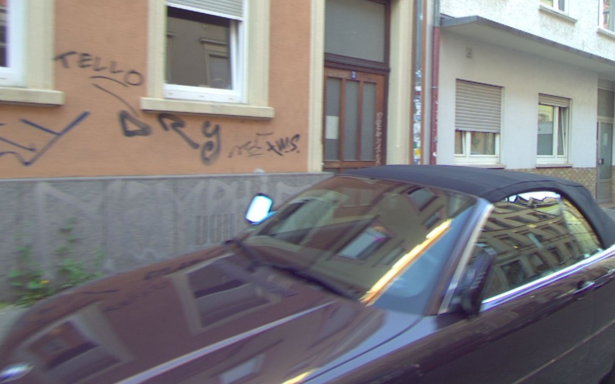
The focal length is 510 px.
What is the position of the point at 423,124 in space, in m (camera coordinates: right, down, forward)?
(1.76, -0.97, 7.65)

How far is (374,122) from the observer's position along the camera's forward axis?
742cm

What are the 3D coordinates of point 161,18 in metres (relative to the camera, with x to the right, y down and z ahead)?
(-1.46, -1.67, 5.11)

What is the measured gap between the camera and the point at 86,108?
4.78 meters

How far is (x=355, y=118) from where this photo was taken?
23.6ft

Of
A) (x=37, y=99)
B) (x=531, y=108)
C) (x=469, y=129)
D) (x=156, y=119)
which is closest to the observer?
(x=37, y=99)

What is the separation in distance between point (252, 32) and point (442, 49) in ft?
11.3

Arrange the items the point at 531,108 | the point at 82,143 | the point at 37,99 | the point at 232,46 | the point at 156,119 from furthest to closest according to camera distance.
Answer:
1. the point at 531,108
2. the point at 232,46
3. the point at 156,119
4. the point at 82,143
5. the point at 37,99

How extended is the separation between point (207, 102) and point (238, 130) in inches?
19.7

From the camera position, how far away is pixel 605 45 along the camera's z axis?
37.9 ft

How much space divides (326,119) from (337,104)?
0.95 feet

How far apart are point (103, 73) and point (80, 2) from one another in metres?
0.64

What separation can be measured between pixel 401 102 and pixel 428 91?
25.7 inches

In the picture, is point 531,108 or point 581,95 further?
point 581,95

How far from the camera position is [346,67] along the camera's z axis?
6935 millimetres

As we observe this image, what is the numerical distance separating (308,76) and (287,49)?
0.43 m

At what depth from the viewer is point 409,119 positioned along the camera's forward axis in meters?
7.47

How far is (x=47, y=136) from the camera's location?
459cm

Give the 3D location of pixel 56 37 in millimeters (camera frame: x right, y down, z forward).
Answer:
(-2211, -1315, 4569)

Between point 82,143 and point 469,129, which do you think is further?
point 469,129

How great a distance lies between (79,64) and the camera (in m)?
4.70

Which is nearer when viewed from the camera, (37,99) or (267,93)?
(37,99)

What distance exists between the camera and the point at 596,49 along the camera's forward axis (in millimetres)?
11277
